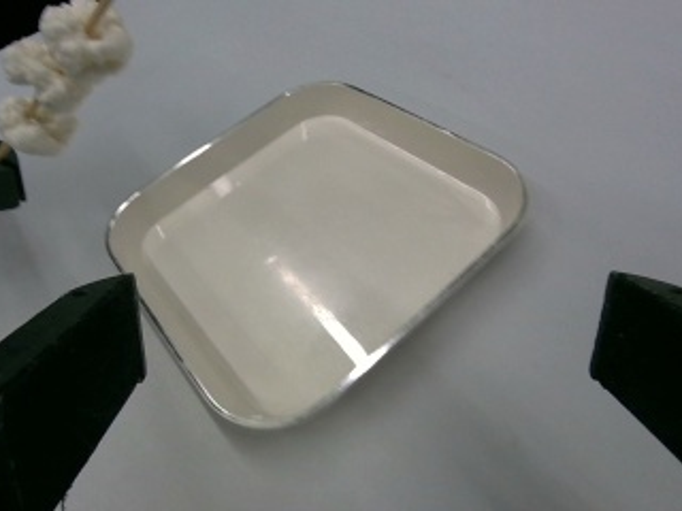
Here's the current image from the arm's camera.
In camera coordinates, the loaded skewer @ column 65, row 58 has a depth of 14.8 centimetres.
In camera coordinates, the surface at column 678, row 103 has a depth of 22.3 centimetres.
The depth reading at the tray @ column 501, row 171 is 19.5 centimetres.
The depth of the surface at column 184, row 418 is 17.1 centimetres.
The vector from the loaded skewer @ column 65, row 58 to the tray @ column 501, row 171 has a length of 16.7 centimetres.
